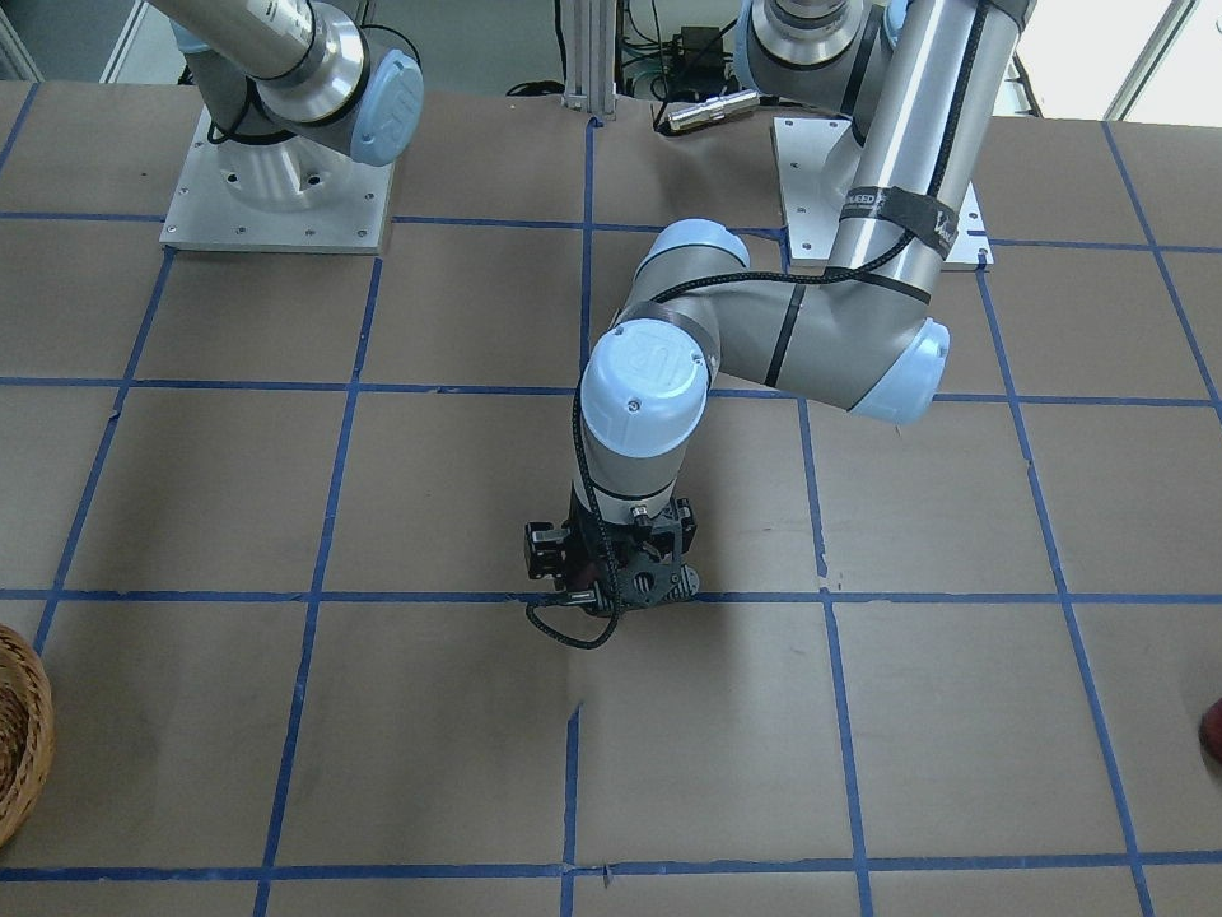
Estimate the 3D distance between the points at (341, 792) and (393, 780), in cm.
4.3
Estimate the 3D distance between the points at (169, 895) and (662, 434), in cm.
56.0
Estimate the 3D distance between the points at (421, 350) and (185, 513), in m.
0.293
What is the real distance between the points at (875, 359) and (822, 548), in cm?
34.1
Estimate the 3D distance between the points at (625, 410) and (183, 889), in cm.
55.0
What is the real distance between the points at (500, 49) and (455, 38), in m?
0.125
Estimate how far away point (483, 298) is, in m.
1.031
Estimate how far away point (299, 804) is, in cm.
74.9
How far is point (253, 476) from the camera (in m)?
0.903
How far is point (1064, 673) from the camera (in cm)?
83.6
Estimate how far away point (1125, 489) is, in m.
0.942
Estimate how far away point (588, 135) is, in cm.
116.2
